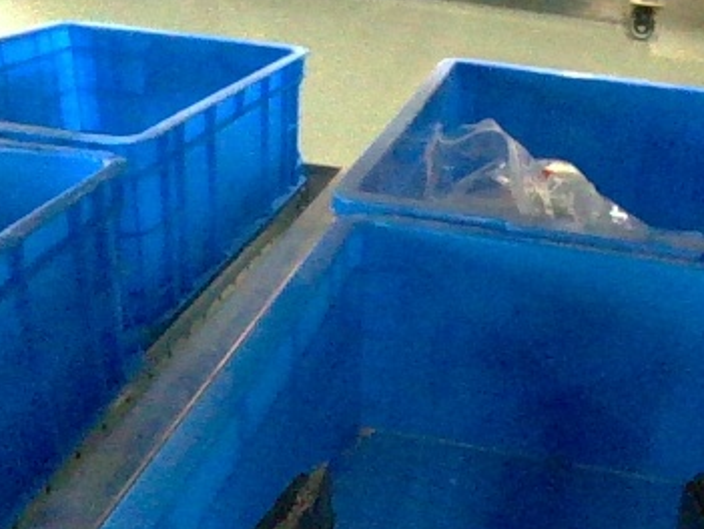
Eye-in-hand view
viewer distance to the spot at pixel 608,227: 495 mm
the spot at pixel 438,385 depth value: 532 mm
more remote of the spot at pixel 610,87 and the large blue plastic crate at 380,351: the spot at pixel 610,87
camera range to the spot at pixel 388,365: 535 mm
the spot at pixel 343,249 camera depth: 470 mm
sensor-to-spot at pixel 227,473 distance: 324 mm
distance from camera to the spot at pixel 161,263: 683 mm
